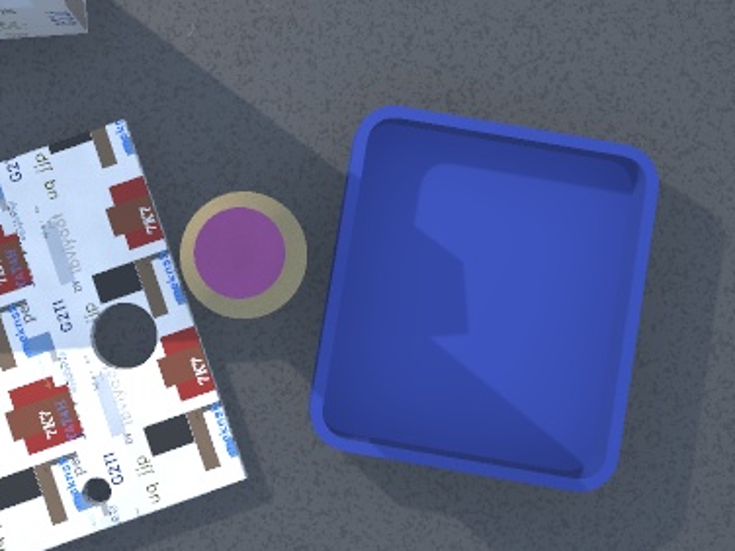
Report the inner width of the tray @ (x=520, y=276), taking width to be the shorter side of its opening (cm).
12.2

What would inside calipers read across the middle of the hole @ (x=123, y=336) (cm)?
3.0

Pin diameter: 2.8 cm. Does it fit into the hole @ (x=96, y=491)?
Nope

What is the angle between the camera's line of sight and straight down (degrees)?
5

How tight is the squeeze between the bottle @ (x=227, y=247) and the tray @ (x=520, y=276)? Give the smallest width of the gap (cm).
1.3

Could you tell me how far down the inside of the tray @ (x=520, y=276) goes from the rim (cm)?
2.0

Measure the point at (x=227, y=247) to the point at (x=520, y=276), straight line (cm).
18.3

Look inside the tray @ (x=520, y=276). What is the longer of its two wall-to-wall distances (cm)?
13.9

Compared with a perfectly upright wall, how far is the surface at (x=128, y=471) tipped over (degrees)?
90

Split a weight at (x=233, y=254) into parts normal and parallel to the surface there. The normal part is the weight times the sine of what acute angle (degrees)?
90

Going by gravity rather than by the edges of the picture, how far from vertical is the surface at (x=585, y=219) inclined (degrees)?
90

